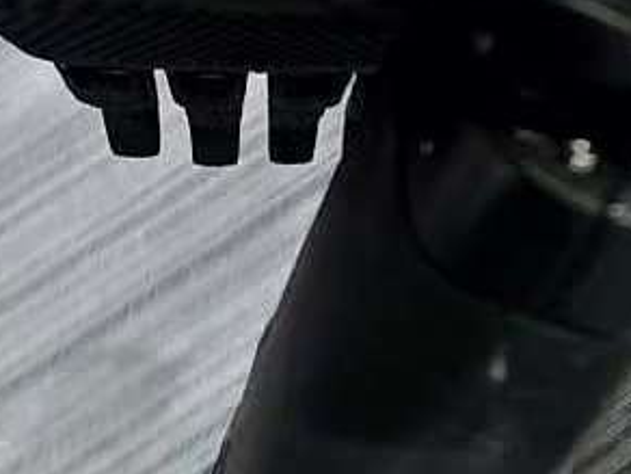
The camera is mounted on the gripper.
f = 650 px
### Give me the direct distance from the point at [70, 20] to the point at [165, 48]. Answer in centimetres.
Best guess: 1.2 cm.

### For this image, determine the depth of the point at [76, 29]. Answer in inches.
Approximately 3.1 in.

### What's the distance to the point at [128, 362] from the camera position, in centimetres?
Close to 59.9 cm.

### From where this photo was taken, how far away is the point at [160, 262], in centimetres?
62.6 cm.

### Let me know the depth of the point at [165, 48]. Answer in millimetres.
The depth is 83 mm.

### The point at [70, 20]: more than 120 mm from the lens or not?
nope

